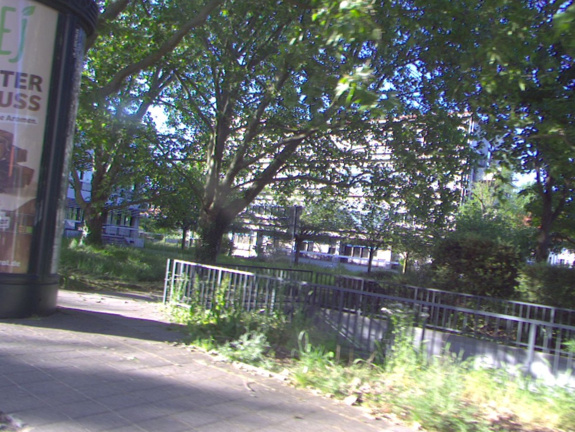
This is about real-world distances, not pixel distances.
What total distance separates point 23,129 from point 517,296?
32.4ft

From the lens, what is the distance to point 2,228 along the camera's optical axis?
22.0 feet

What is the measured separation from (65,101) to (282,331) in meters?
4.26

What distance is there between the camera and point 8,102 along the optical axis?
22.1ft

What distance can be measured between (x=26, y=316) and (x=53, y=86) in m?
2.96

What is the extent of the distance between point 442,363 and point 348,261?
4882 centimetres

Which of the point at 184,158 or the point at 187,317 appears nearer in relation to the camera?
the point at 187,317

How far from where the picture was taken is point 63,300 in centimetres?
924

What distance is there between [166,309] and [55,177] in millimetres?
3415

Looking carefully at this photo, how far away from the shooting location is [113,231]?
51.2 metres

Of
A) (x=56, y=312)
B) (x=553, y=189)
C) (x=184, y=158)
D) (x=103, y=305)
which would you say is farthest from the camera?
(x=184, y=158)

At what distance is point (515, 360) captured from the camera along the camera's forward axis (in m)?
9.23

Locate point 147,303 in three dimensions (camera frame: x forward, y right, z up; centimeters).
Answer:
(1015, -279, -173)

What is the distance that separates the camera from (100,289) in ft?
37.4

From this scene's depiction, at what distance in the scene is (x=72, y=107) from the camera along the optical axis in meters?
7.52

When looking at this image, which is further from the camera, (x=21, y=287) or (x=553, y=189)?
(x=553, y=189)

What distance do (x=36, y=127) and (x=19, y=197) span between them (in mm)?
902

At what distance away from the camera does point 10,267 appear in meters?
6.73

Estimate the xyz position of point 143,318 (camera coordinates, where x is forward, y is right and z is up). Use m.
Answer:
(8.07, -2.28, -1.61)

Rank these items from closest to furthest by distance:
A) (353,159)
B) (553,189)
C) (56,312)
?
1. (56,312)
2. (553,189)
3. (353,159)

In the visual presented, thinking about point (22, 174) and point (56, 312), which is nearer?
point (22, 174)

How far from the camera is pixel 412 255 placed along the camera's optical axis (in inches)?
1442

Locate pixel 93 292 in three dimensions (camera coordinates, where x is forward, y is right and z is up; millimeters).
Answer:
(11092, -4189, -1626)
